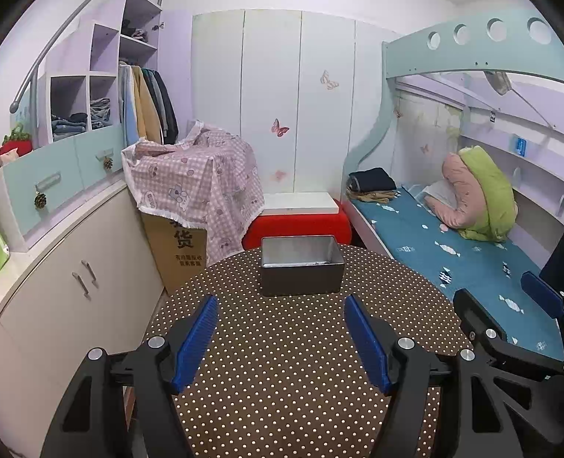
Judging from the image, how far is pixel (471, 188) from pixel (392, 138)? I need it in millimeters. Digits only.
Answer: 770
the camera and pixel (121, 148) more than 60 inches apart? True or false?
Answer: False
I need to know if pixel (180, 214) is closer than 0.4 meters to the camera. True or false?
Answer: False
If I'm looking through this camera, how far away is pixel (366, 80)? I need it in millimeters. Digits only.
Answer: 1378
